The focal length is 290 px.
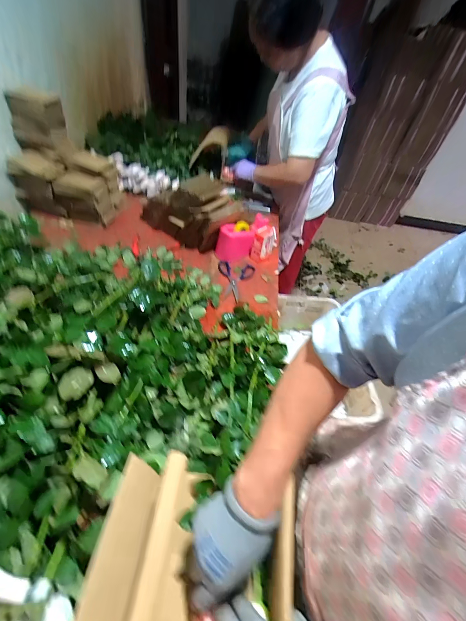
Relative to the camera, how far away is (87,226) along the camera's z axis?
3.432 feet

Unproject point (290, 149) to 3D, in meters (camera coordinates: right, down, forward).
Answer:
(0.227, -0.633, 1.154)

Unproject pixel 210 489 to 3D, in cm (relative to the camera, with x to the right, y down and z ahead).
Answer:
(-3.6, 28.3, 46.4)

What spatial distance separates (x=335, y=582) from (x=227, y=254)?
95.4 centimetres

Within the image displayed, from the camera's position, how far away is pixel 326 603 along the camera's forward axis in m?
0.30

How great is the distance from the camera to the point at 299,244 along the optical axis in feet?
4.66

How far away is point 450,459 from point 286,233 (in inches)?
50.14

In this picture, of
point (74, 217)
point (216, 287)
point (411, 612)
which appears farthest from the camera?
point (74, 217)

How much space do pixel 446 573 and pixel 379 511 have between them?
61 mm

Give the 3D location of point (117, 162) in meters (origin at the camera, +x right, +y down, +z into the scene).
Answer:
(-0.463, -0.595, 1.178)

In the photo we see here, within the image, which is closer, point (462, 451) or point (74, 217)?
point (462, 451)

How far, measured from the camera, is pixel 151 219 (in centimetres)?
108.4

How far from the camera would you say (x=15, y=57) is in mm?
901

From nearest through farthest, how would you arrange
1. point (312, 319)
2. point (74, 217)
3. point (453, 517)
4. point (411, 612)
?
point (453, 517) < point (411, 612) < point (74, 217) < point (312, 319)

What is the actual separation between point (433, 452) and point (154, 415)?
1.532 ft

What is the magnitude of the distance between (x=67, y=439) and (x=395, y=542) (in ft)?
1.51

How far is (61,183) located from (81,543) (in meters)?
0.98

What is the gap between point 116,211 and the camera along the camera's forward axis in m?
1.09

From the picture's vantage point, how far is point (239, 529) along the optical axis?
339 mm

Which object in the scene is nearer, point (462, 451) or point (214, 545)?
point (462, 451)

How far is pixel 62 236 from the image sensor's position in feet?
3.52

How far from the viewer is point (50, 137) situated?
0.95 m

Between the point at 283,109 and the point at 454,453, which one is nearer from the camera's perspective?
the point at 454,453
